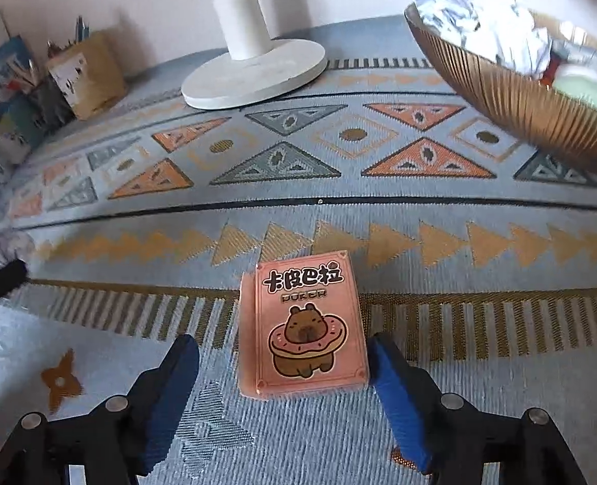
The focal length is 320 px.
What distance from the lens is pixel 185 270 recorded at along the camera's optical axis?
16.5 cm

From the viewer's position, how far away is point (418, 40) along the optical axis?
17.8 centimetres

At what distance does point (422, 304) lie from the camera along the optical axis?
0.13 metres

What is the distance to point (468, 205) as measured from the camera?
157mm

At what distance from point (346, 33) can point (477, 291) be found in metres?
0.34

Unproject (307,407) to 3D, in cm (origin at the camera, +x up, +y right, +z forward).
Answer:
(-6.4, 0.4, 11.2)

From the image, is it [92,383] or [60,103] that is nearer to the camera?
[92,383]

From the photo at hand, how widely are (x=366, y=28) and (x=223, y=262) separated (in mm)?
342

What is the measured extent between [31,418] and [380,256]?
0.502 ft

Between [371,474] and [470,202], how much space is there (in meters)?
0.14

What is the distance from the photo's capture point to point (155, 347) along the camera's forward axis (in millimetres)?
139

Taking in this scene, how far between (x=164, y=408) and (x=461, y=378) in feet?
0.36

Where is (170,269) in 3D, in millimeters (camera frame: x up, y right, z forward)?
(-15, -72, 167)

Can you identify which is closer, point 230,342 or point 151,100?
point 230,342

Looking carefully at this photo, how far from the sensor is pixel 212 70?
30.8cm

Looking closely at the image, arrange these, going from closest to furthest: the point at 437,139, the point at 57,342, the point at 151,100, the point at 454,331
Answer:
the point at 454,331
the point at 57,342
the point at 437,139
the point at 151,100

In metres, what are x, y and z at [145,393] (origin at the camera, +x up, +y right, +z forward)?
(-0.042, -0.042, 0.073)

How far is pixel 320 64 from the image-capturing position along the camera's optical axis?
269 mm

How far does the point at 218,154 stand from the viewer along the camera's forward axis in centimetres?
22.6

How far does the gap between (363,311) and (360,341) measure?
29mm

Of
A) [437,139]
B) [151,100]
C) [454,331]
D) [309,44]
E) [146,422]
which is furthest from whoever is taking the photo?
[151,100]

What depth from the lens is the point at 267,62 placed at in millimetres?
289
